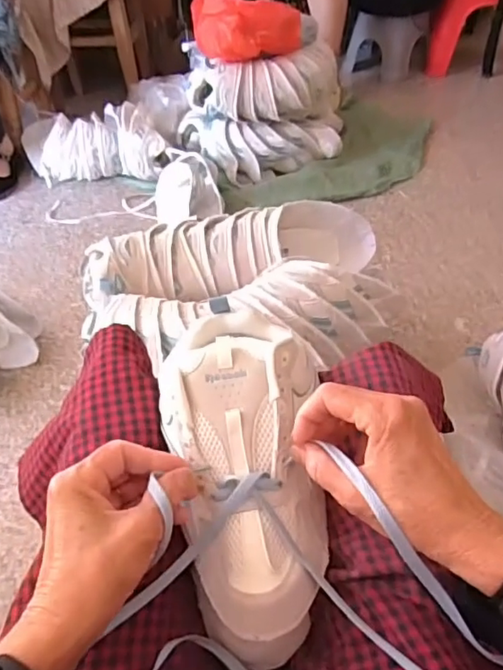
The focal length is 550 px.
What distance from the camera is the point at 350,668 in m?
0.35

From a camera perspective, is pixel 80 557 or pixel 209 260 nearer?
pixel 80 557

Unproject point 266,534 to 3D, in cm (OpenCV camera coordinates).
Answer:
(1.0, 13.5, 36.9)

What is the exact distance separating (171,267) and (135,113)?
0.77 metres

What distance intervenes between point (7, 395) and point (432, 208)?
1080 mm

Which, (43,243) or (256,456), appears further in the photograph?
(43,243)

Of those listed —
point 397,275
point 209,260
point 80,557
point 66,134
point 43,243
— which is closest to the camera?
point 80,557

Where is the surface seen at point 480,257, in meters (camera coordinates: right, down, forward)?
(0.522, -0.176, 1.271)

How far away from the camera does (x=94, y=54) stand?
1.96 metres

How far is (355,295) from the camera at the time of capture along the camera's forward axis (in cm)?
82.3

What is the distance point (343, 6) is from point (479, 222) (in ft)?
2.75

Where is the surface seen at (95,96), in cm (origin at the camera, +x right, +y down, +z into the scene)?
(-57.4, -87.5, 206.4)

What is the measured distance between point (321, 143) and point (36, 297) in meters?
0.84

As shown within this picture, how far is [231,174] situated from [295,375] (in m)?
1.17

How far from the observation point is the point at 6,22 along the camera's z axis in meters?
1.43

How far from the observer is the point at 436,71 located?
1986mm

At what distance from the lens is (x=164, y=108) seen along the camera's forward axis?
62.09 inches

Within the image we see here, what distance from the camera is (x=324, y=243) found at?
979 mm

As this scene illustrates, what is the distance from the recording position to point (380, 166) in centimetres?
153.3

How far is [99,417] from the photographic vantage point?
43.7 centimetres

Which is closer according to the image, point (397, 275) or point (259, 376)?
point (259, 376)

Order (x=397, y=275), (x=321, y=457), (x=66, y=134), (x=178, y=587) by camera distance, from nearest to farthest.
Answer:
(x=321, y=457) → (x=178, y=587) → (x=397, y=275) → (x=66, y=134)

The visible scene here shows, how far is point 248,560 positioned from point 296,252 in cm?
67.9
